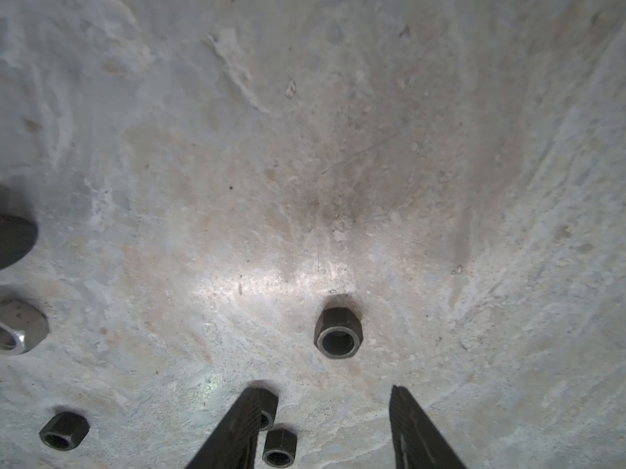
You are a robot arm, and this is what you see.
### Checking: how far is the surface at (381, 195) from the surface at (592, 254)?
94 millimetres

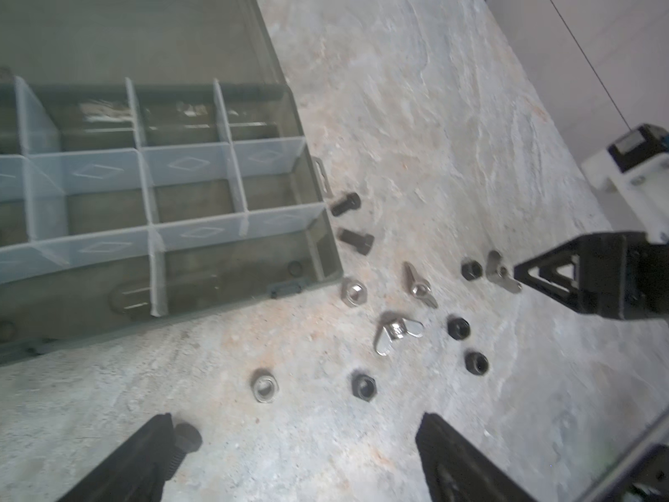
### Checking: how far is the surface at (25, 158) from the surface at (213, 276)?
156 millimetres

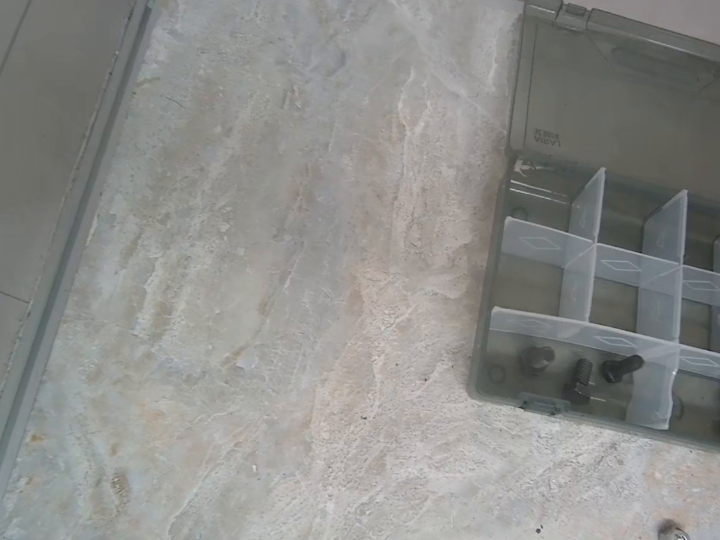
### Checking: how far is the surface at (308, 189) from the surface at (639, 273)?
300 millimetres

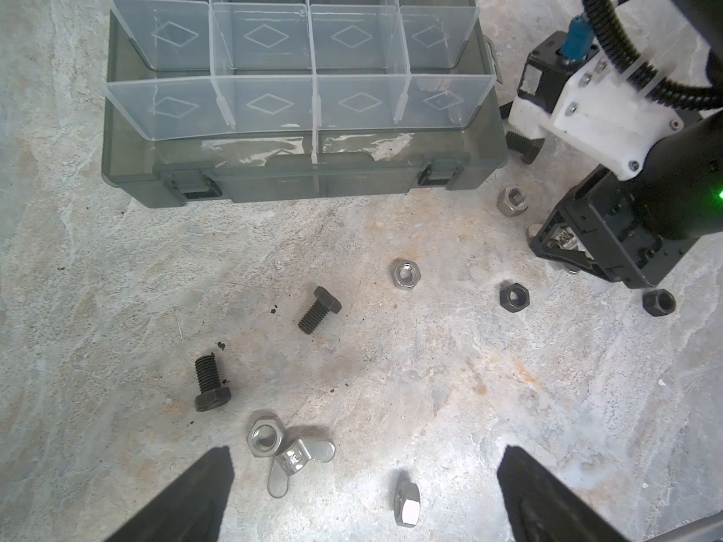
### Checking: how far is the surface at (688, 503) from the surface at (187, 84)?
495 millimetres

